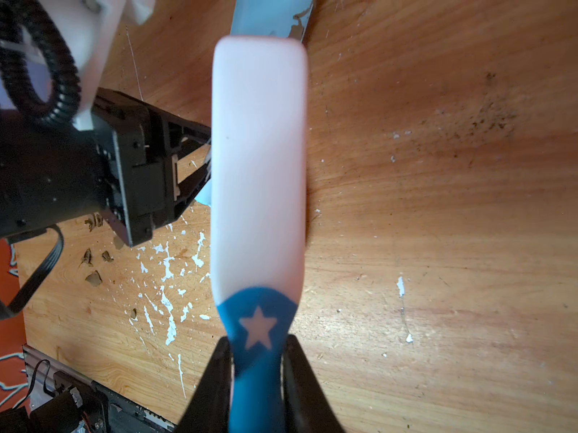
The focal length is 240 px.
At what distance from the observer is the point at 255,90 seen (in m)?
0.07

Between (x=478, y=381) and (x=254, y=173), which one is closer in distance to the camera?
(x=254, y=173)

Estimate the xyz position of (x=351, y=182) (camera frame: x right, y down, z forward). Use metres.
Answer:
(0.044, -0.024, 0.185)

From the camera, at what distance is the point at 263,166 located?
0.228 ft

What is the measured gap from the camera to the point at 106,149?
11.7 centimetres

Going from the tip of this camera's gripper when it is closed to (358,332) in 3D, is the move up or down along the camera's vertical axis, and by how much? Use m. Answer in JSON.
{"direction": "down", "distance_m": 0.032}

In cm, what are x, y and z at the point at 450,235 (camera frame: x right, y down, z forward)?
(9.8, 1.1, 16.5)

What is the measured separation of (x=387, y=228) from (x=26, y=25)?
0.699 ft

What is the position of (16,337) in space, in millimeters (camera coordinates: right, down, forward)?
(-686, 286, 533)

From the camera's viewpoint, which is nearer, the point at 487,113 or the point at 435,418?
the point at 487,113

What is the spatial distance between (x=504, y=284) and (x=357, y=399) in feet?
0.41

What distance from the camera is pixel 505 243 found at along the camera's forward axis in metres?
0.15

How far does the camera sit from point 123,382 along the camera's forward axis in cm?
34.4

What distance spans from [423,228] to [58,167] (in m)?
0.22

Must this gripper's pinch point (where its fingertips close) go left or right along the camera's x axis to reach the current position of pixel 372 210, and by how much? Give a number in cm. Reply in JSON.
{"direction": "right", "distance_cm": 7.0}

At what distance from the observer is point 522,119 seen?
0.15 meters

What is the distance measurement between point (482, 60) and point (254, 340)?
0.606 feet

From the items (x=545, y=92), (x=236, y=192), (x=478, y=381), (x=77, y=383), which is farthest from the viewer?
(x=77, y=383)

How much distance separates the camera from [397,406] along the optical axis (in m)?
0.19

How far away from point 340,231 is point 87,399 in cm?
52.1

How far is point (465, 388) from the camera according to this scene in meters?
0.17

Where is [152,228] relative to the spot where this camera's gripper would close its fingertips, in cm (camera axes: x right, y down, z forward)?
(-7.4, -4.2, 4.7)

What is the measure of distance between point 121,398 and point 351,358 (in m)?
0.38

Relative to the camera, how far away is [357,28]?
0.572 feet

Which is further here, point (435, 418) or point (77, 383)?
point (77, 383)

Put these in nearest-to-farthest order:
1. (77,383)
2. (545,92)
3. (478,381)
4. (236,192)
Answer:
(236,192) → (545,92) → (478,381) → (77,383)

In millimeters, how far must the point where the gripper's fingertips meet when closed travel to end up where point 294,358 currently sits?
32
